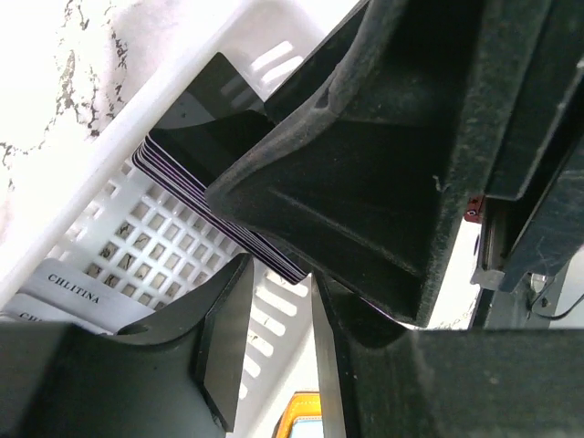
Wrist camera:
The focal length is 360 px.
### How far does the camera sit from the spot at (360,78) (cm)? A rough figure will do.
5 centimeters

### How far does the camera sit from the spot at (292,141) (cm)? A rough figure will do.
8 centimeters

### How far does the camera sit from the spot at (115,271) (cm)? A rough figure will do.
14 centimeters

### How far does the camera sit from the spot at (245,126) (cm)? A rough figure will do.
15 centimeters

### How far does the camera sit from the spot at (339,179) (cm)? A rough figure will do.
8 centimeters

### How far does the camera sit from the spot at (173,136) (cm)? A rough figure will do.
13 centimeters

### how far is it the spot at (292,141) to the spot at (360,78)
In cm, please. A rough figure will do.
3 centimeters

